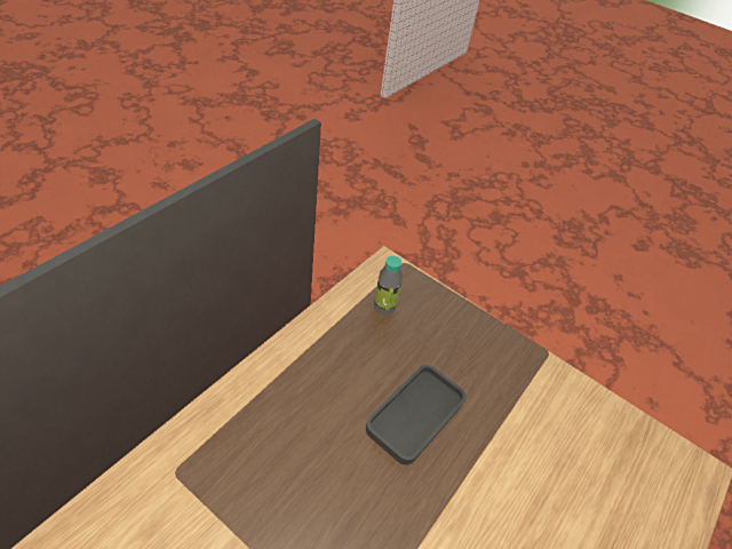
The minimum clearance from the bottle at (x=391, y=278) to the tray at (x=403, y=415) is 14.2 cm.
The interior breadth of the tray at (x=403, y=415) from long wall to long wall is 8.8 cm.
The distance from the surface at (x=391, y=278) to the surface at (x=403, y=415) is 24.9 cm.
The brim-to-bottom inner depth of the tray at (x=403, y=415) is 1.5 cm.
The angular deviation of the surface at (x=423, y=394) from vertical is 90 degrees.
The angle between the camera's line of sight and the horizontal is 47 degrees.
